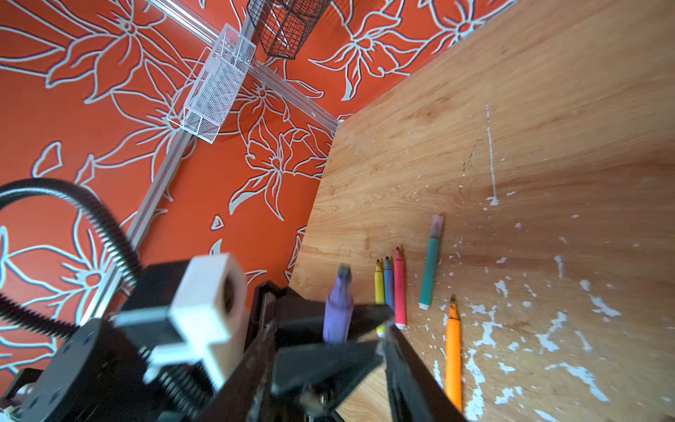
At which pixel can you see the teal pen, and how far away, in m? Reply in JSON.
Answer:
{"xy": [429, 269], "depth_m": 0.350}

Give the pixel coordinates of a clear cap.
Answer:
(436, 224)

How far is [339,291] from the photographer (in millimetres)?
120

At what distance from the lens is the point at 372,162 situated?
0.61 m

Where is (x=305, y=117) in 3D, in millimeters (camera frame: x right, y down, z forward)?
(-92, -303, 886)

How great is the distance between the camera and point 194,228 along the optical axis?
660mm

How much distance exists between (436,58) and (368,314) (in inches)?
23.47

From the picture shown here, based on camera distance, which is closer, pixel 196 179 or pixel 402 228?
pixel 402 228

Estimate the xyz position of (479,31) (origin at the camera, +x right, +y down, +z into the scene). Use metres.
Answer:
(0.298, -0.322, 0.470)

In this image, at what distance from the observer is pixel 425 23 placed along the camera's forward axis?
1.733 ft

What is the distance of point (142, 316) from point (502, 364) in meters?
0.32

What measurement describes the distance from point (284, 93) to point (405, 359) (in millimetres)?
887

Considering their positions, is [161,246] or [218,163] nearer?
[161,246]

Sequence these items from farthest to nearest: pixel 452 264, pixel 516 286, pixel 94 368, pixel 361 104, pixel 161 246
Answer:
pixel 361 104 → pixel 161 246 → pixel 452 264 → pixel 516 286 → pixel 94 368

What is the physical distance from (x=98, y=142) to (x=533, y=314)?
0.87 meters

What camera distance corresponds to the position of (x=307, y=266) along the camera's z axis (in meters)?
0.69

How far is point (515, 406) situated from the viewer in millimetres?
231

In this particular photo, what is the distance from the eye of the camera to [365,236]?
51.8 centimetres

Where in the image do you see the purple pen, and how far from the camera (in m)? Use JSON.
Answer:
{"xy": [338, 310], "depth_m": 0.125}

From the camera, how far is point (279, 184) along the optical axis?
31.68 inches
